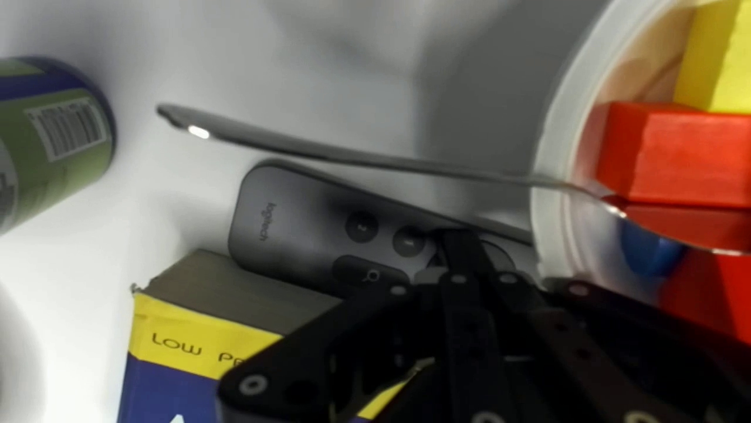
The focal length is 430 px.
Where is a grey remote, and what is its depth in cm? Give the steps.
Location: (327, 237)
Opposite edges: (325, 292), (359, 189)
Apparent size = √((359 - 325)² + (292 - 189)²) = 108 px
Physical size ≈ 4.7 cm
Depth = focal length · physical size / apparent size = 430 · 4.7 / 108 = 18.7 cm
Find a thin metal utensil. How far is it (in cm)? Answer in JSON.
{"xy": [713, 230], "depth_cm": 11.9}
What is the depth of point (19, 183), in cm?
12.7
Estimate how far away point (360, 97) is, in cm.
16.3
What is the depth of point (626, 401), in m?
0.074
